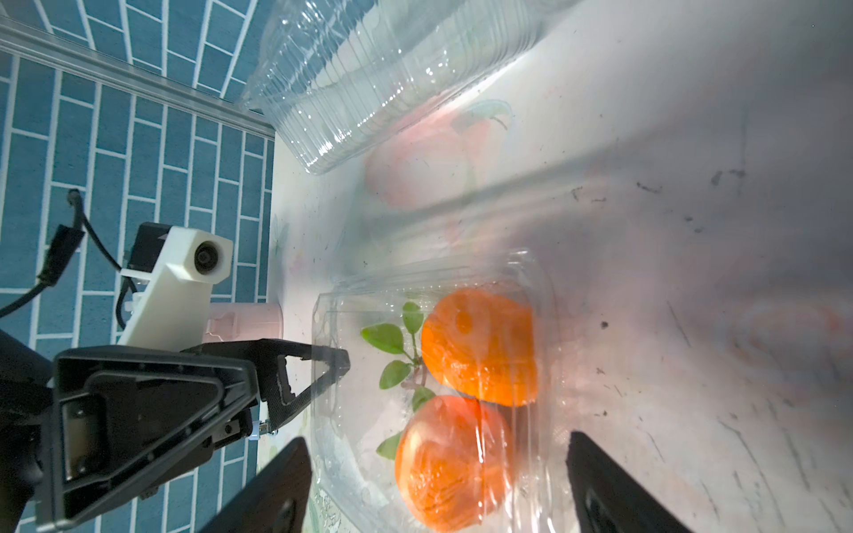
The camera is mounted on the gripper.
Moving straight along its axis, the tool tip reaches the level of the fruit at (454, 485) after 2 centimeters.
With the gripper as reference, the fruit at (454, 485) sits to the right.
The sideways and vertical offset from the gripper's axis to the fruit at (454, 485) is 1 centimeter right and 5 centimeters down.
